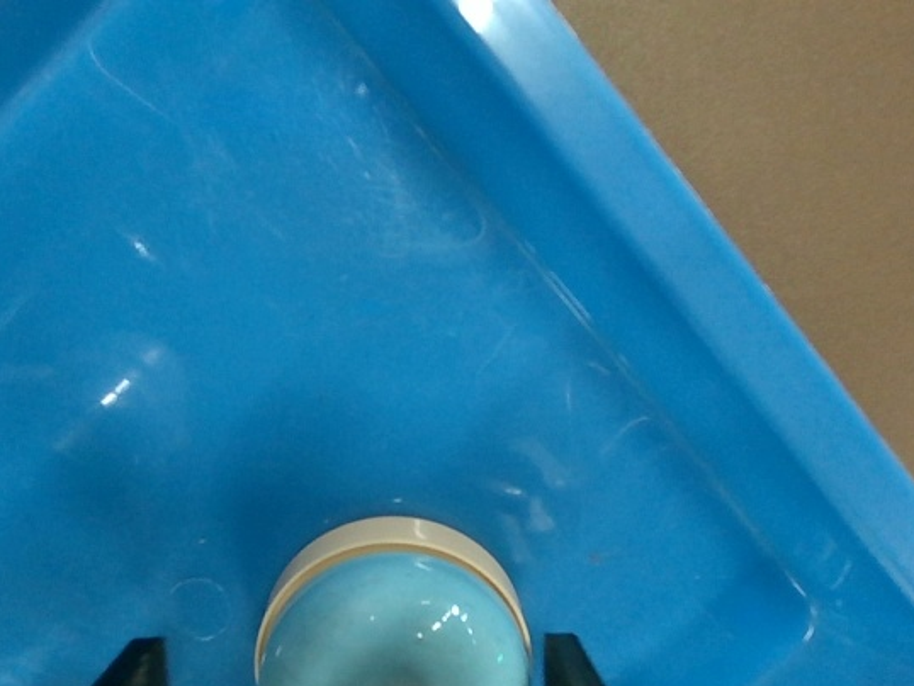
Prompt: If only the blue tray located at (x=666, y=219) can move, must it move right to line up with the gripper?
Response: no

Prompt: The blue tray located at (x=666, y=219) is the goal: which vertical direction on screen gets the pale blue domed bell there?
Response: up

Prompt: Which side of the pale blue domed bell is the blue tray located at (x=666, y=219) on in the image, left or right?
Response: right

